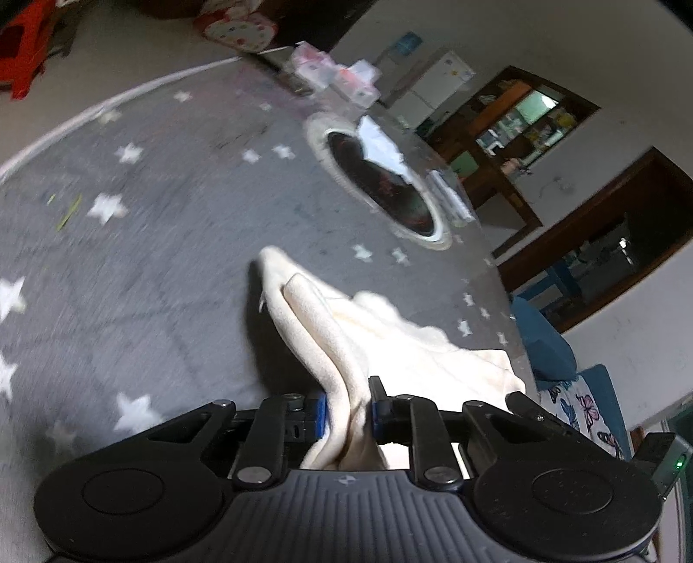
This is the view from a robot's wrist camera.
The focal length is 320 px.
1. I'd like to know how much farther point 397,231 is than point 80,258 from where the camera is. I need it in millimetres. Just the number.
272
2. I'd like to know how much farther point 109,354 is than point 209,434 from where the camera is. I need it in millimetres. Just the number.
49
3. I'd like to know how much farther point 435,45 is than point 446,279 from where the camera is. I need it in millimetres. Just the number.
2889
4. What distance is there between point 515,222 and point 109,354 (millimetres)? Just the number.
2954
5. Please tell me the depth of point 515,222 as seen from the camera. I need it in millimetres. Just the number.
2498
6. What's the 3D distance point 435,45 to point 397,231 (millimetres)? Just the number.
4744
